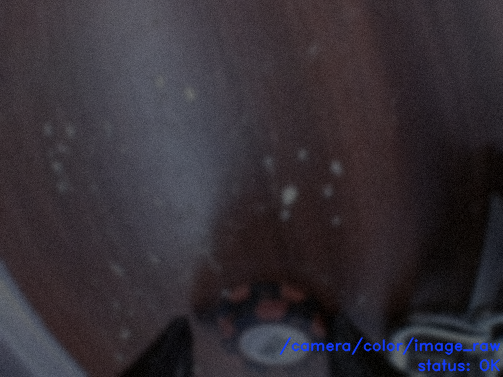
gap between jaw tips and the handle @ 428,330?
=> 2.5 inches
